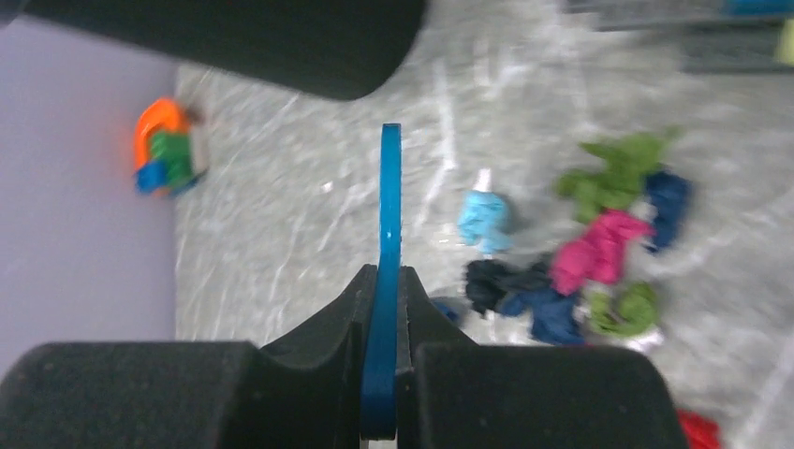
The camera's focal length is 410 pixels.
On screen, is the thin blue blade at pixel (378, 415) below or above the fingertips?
below

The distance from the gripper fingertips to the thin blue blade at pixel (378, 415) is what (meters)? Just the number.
0.063

